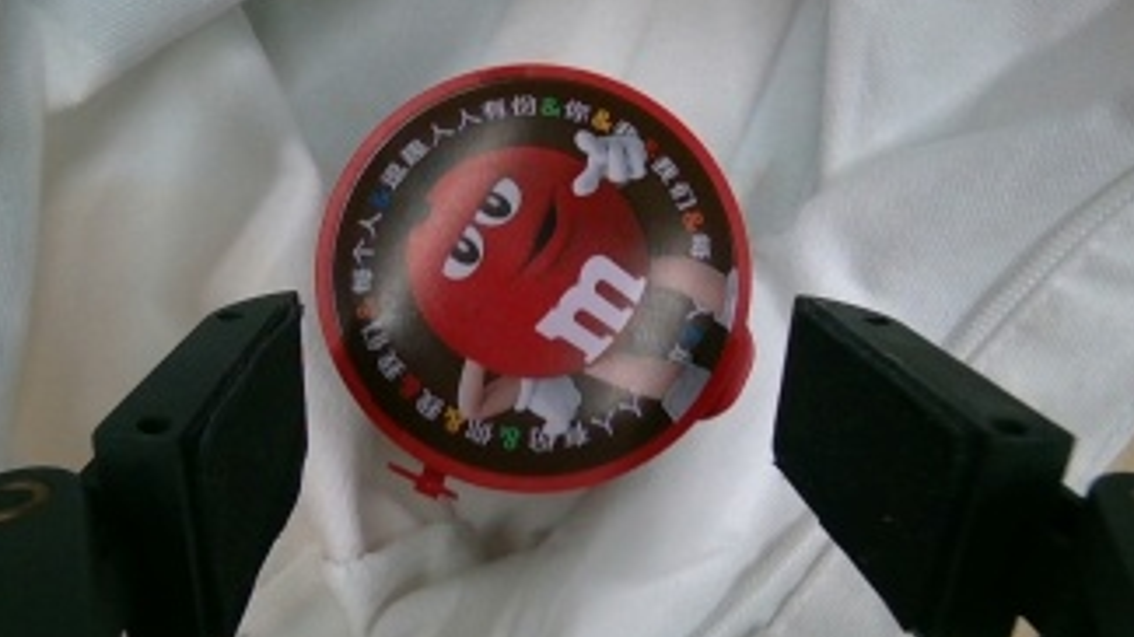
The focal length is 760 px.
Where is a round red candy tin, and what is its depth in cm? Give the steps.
Position in the image: (537, 264)
Edge pixels: (320, 280), (750, 280)
Span in the image = 750 - 320 = 430 px
Physical span ≈ 6.3 cm
Depth = focal length · physical span / span in the image = 760 · 6.3 / 430 = 11.1 cm
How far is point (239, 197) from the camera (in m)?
0.166
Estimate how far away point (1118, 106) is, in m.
0.130
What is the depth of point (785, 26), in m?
0.194
